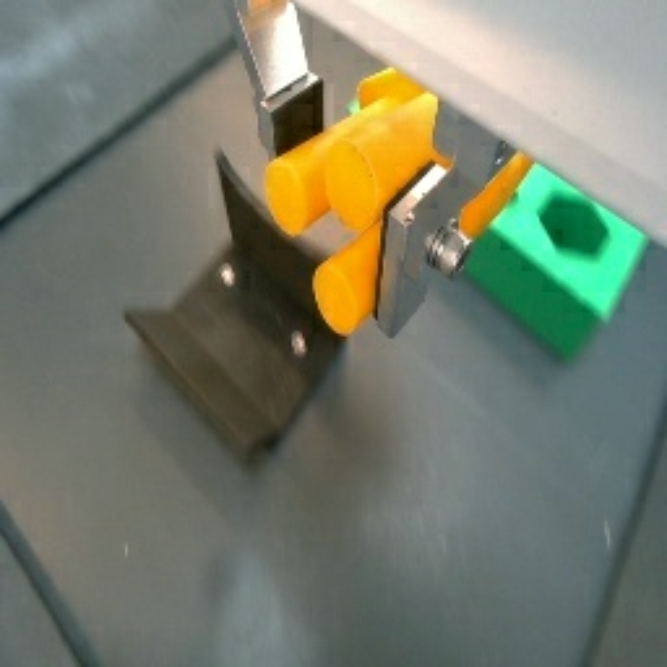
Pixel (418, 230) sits 11 cm from the camera.
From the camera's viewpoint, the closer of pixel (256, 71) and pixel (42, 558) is pixel (256, 71).
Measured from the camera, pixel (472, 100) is 7 cm away.
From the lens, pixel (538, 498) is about 27 cm away.
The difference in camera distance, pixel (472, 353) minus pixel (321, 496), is 4 cm.
